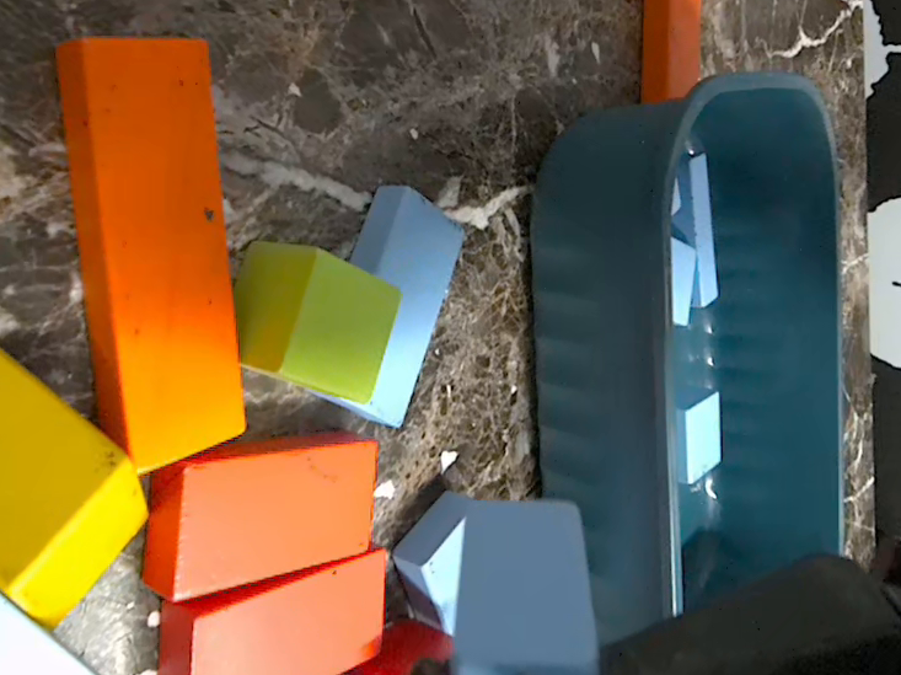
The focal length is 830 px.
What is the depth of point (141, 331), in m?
0.180
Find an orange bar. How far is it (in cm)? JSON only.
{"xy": [137, 87], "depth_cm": 17.8}
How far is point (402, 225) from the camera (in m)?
0.238
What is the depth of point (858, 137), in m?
0.605
